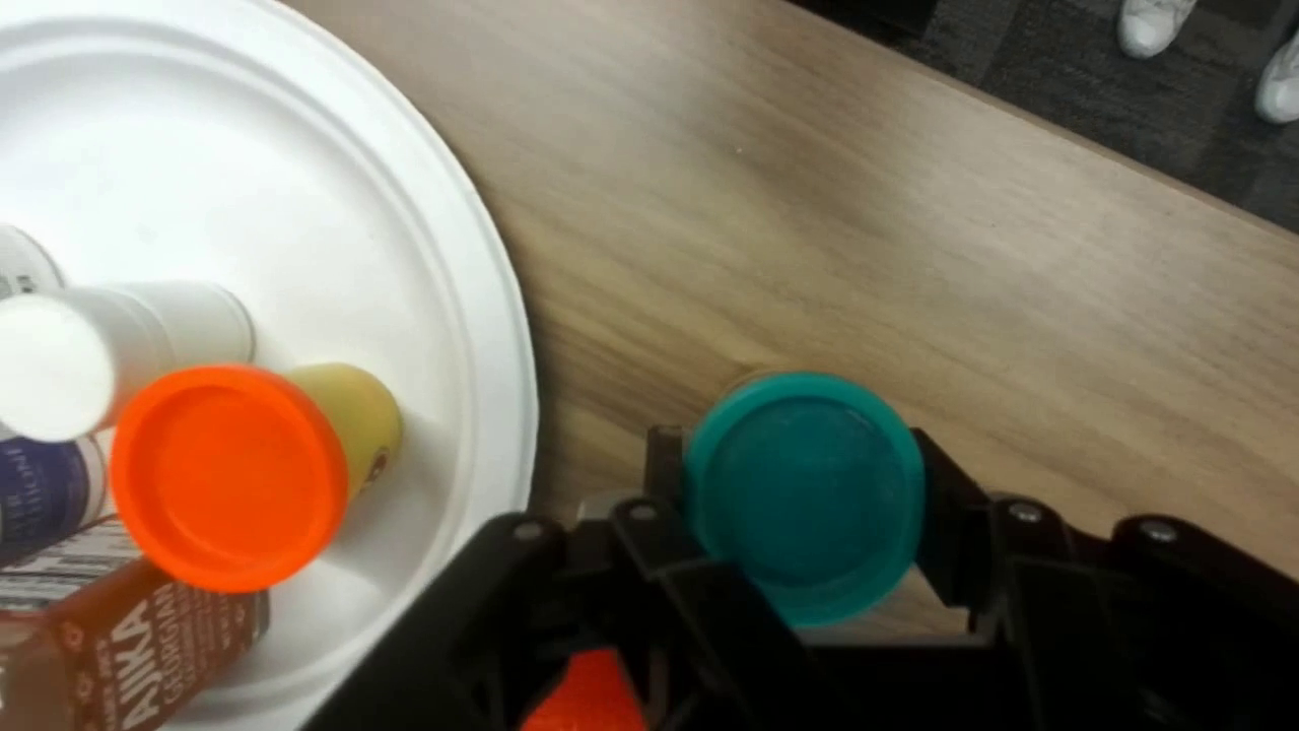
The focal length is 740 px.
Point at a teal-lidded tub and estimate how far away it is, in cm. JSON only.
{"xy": [807, 513], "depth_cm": 15.0}
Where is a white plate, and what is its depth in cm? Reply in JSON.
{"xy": [305, 204], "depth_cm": 20.4}
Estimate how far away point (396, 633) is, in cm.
9.5
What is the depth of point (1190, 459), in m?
0.204
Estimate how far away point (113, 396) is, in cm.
16.1
